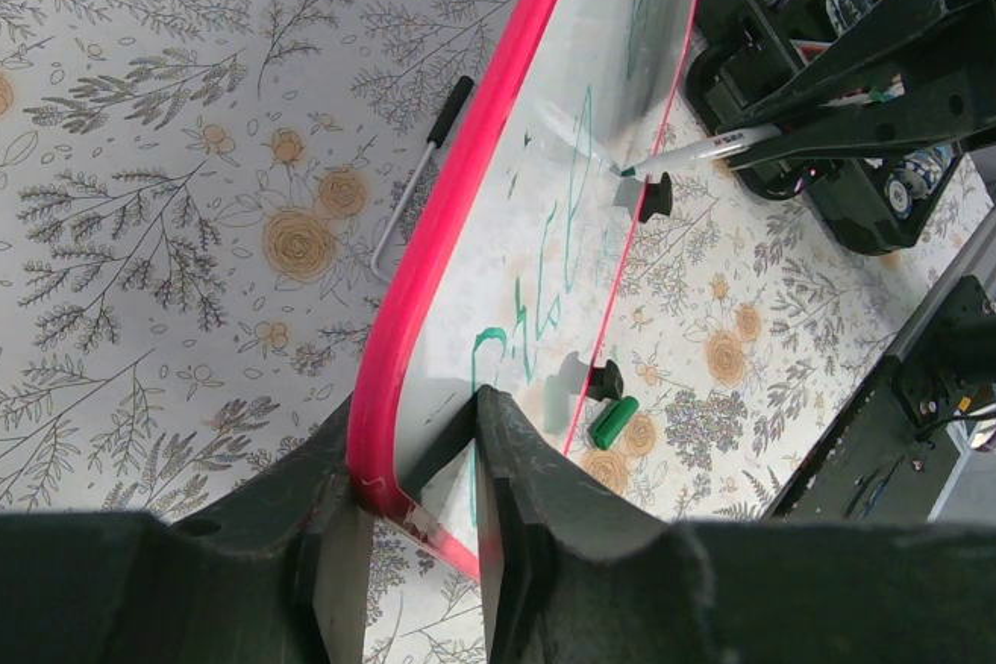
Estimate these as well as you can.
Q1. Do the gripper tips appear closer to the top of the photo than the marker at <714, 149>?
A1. No.

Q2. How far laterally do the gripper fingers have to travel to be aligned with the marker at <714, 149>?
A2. Right: 13 centimetres.

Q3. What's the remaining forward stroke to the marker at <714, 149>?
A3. 17 centimetres.

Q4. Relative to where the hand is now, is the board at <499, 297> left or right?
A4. Right.

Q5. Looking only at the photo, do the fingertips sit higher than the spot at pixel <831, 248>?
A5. No.

